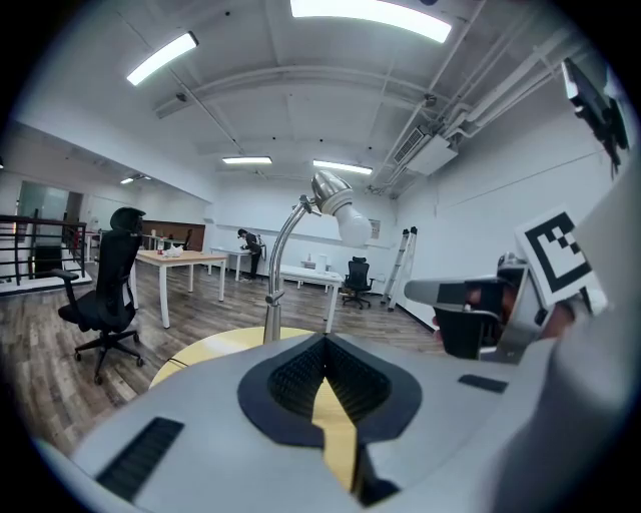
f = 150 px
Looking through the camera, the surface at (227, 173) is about 13.5 ft away.
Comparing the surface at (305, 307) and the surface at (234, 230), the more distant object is the surface at (234, 230).
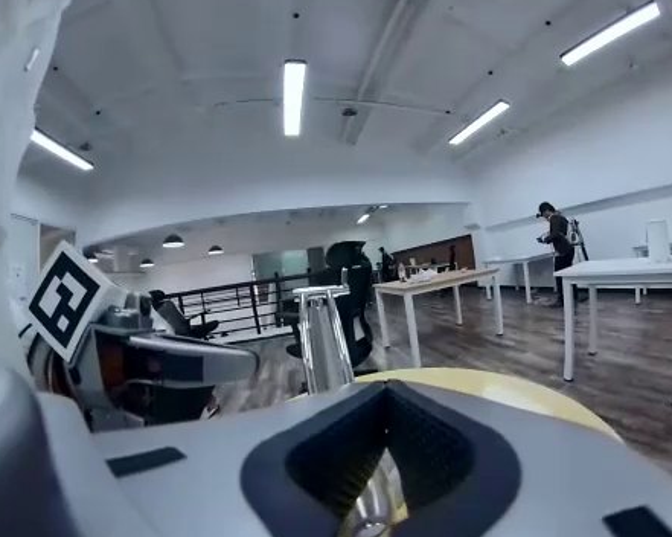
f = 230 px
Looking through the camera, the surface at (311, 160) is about 13.5 ft away.
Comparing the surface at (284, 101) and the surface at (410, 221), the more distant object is the surface at (410, 221).
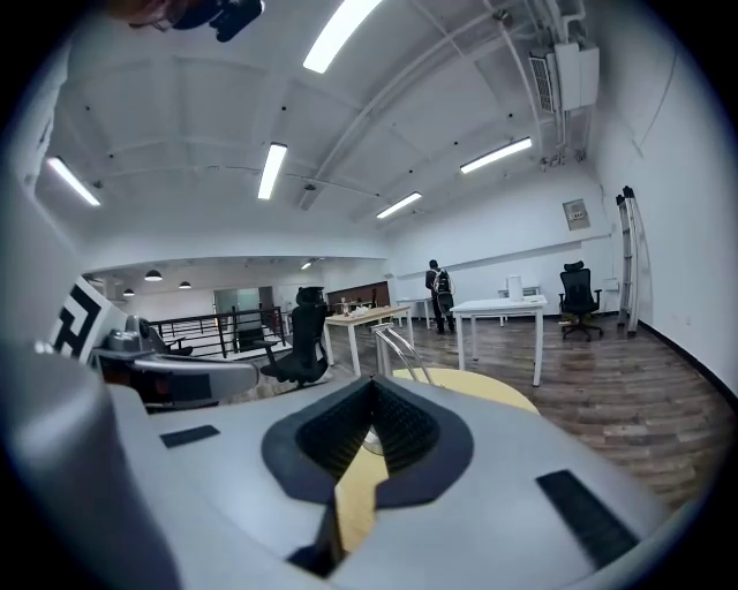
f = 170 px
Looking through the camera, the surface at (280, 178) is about 9.7 ft away.
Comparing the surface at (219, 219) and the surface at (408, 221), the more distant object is the surface at (408, 221).
